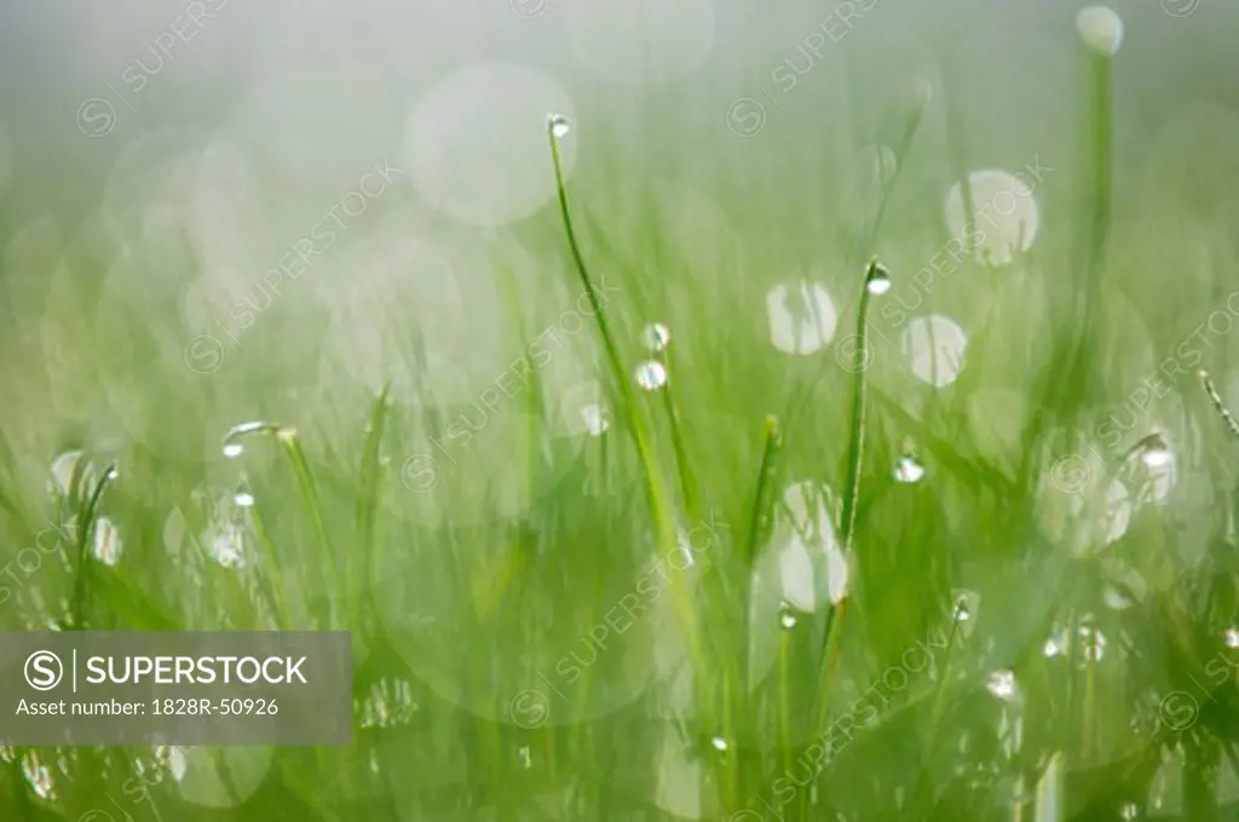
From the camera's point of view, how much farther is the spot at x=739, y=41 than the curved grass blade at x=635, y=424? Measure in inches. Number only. 2.0
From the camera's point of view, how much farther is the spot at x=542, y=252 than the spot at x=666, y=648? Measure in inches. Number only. 1.4
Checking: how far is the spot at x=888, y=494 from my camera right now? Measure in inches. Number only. 5.1
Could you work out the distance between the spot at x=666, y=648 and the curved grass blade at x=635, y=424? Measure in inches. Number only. 0.8
